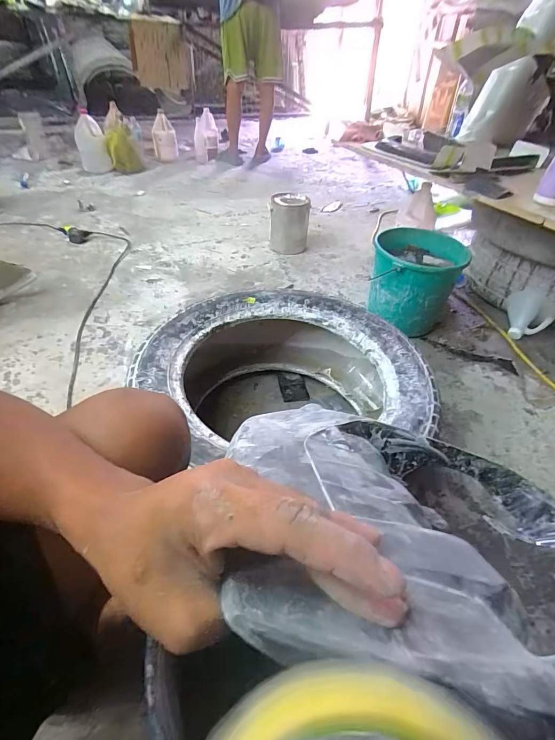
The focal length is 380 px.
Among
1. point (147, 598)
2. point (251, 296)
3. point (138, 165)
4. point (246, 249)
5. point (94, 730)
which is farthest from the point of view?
point (138, 165)

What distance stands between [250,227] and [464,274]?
98.1 centimetres

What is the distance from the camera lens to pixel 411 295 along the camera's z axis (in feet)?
3.663

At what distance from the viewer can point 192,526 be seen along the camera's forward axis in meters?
0.156

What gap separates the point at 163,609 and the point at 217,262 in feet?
4.931

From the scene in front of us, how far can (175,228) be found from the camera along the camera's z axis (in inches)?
70.34

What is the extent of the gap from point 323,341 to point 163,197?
63.21 inches

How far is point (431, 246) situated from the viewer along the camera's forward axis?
47.70 inches

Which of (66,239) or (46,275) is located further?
(66,239)

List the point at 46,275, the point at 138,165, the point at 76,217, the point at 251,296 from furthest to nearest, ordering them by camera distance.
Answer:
the point at 138,165, the point at 76,217, the point at 46,275, the point at 251,296

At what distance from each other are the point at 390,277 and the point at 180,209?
133.4cm

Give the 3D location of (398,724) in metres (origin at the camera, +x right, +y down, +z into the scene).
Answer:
(0.039, 0.115, 0.122)

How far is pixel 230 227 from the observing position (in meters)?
1.827

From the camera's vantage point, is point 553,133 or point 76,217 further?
point 76,217

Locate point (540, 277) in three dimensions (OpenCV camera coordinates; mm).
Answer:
(859, -302, 1230)

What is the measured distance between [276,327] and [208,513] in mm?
858

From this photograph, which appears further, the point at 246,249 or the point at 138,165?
the point at 138,165

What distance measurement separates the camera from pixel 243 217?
191.8 cm

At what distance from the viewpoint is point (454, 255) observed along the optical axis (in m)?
1.164

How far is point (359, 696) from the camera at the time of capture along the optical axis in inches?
5.06

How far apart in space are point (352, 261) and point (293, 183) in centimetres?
113.1

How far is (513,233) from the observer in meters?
1.200

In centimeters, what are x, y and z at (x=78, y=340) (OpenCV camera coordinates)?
(-59.4, -8.7, 112.3)
